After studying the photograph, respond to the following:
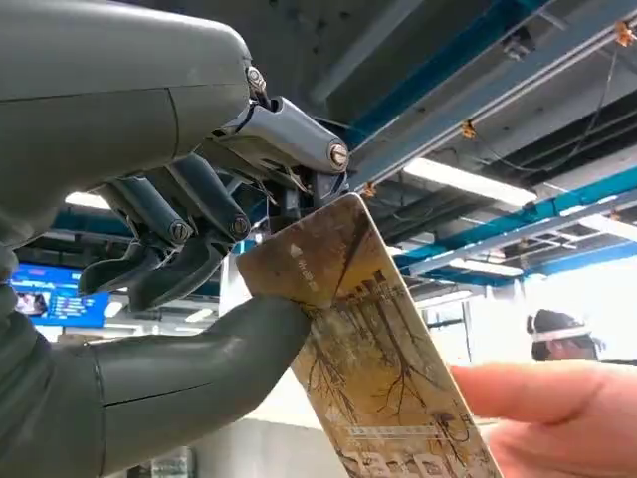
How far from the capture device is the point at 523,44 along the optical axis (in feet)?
7.180

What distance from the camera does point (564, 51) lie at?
2.054 m

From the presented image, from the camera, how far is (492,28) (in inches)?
84.04

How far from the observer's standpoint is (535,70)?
7.143 feet

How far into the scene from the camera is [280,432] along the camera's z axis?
767mm

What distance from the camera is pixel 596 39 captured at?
1959mm
